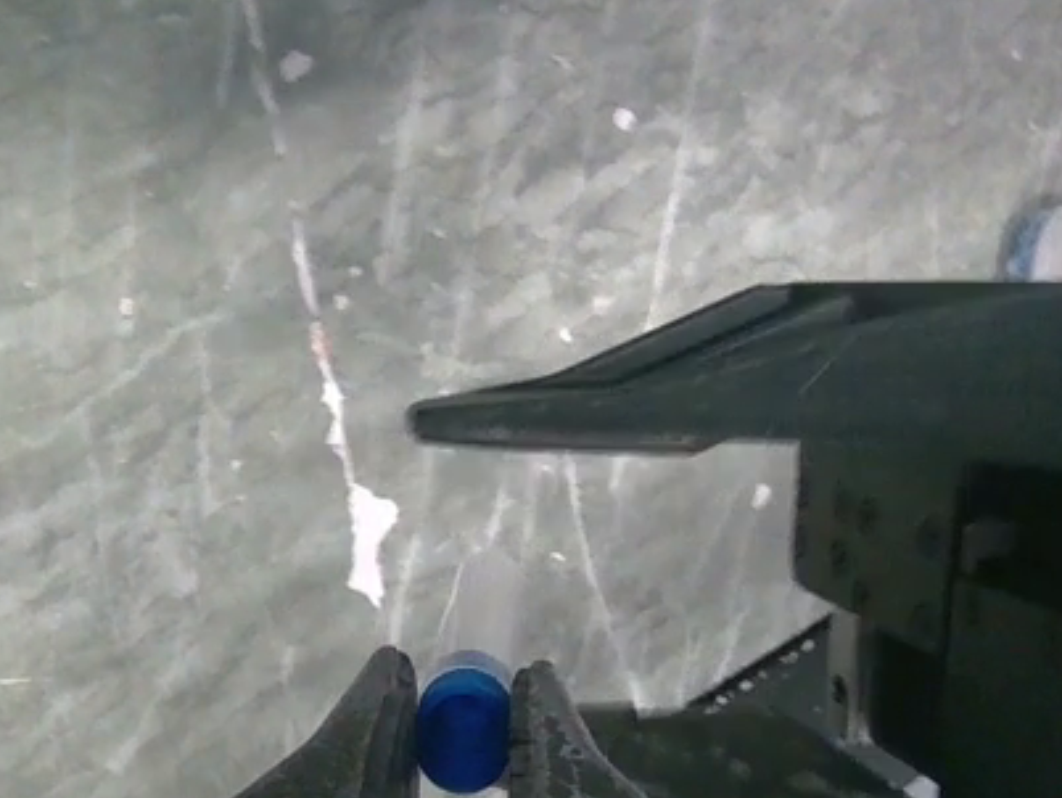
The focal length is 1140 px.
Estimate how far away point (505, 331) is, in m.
0.347
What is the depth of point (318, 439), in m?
0.317
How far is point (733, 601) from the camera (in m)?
0.455
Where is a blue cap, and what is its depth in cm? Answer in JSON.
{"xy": [463, 698], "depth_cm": 12.5}
